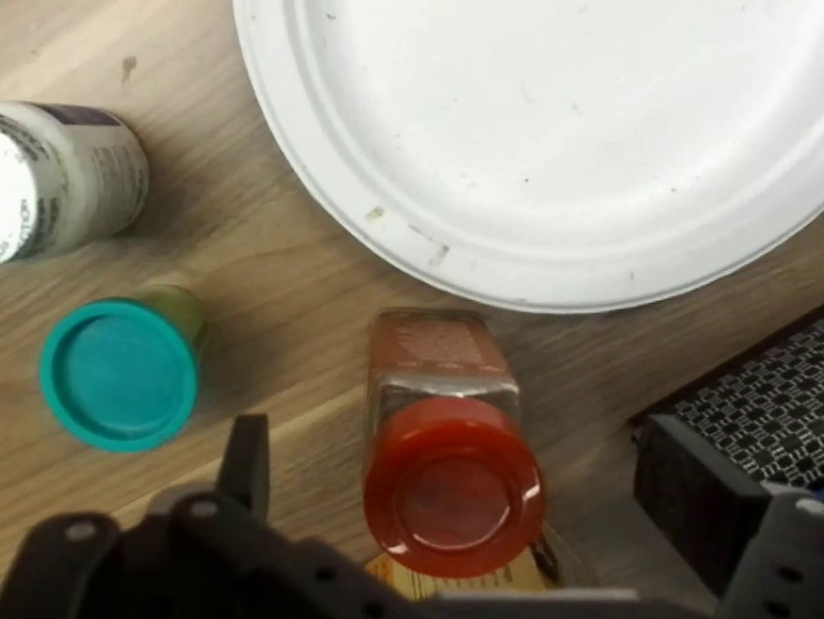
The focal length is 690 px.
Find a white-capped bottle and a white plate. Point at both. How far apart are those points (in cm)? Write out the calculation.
White-capped bottle: at (18, 175), depth ≈ 17.2 cm
White plate: at (568, 152), depth ≈ 23.9 cm
Difference in the image plane ≈ 16.2 cm
Depth difference = 23.9 - 17.2 = 6.7 cm
Total distance = √(difference in the image plane² + depth difference²) = √(16.2² + 6.7²) = 17.5 cm
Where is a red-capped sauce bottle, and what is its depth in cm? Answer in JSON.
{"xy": [454, 496], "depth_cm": 16.8}
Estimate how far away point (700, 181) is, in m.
0.236
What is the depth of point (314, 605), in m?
0.085
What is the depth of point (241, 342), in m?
0.270
